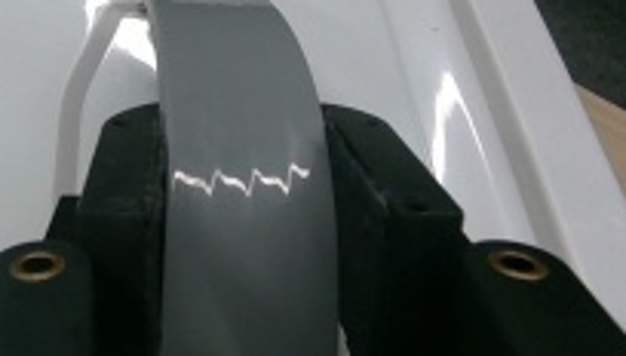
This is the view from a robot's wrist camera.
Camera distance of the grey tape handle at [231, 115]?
Around 9.5 centimeters

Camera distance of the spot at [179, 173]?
Around 8.7 centimeters

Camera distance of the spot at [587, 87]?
Around 135.7 centimeters

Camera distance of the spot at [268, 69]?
Around 10.8 centimeters

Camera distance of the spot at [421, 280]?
Around 8.2 centimeters

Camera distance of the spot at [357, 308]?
Around 8.7 centimeters

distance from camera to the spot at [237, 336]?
Around 8.5 centimeters

